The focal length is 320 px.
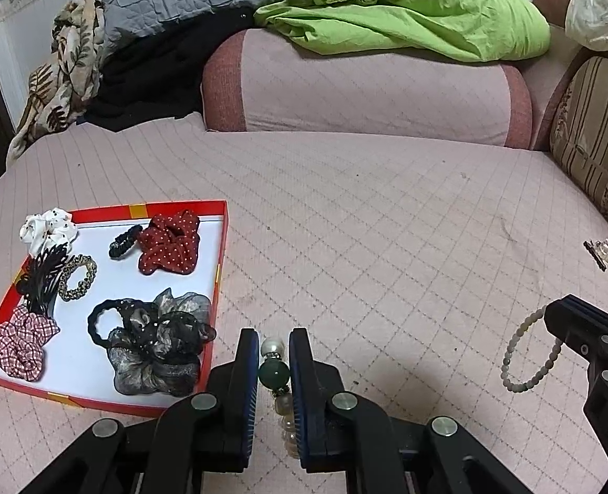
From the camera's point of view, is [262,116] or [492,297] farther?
[262,116]

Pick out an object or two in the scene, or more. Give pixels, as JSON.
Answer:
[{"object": "pearl bracelet", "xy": [277, 376]}]

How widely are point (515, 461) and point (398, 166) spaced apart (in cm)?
46.3

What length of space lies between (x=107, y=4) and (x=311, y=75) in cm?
55.8

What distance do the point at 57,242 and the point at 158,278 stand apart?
0.166 metres

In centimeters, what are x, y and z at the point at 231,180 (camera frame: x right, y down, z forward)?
(-11.0, -10.3, 48.1)

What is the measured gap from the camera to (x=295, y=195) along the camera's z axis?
452 mm

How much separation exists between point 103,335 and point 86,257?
0.121 meters

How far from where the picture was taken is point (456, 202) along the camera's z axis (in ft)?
1.497

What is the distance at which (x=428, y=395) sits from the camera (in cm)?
24.4

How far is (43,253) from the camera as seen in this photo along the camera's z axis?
0.289m

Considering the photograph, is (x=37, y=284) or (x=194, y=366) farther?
(x=37, y=284)

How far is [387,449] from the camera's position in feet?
0.200

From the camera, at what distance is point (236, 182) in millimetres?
475

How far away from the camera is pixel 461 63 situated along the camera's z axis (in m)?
0.588

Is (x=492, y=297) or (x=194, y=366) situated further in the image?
(x=492, y=297)

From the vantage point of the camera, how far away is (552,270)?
353 millimetres

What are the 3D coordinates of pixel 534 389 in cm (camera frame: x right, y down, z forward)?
(23.3, 13.7, 23.6)
